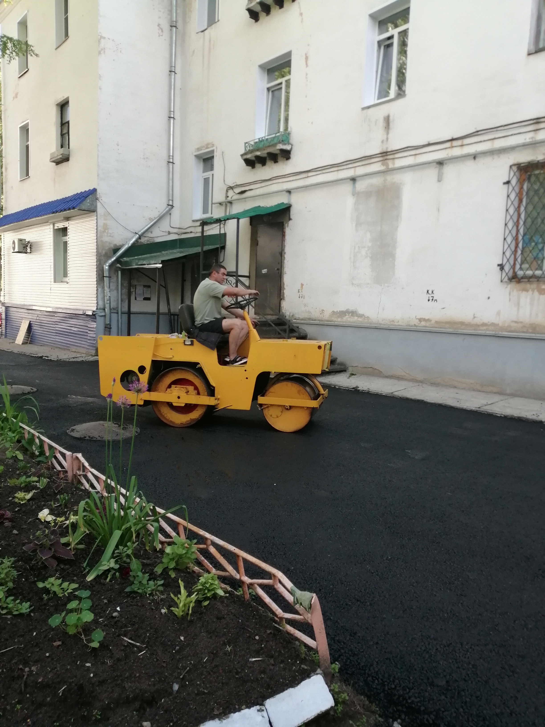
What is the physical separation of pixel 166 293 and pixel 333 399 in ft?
26.3

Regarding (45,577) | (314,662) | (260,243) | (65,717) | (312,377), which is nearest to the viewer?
(65,717)

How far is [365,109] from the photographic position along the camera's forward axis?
10.5 meters

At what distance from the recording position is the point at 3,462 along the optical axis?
408 centimetres

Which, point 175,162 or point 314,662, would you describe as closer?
point 314,662

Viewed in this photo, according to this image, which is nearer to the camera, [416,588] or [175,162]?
[416,588]

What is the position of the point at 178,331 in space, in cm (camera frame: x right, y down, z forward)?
(-295, -99, 1595)

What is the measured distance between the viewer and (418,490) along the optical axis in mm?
4391

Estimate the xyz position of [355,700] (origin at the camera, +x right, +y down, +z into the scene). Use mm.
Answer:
(322, 1307, 1973)

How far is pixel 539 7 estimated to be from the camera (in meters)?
8.23

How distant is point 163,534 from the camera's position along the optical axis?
333cm

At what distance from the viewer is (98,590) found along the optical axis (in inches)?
95.9

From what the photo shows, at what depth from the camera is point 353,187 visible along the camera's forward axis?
10.8m

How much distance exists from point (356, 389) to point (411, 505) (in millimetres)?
5147

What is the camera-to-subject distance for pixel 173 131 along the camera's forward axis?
15.3m

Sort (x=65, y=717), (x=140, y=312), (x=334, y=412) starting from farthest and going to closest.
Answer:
(x=140, y=312) > (x=334, y=412) > (x=65, y=717)

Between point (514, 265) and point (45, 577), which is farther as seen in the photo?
point (514, 265)

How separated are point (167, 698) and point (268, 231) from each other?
11.7 meters

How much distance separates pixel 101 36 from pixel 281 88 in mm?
5442

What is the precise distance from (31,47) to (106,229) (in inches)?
235

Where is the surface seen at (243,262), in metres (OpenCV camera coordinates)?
(-0.75, -2.65, 13.41)

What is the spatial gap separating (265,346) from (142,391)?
2806mm

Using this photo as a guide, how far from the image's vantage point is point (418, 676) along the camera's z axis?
84.7 inches
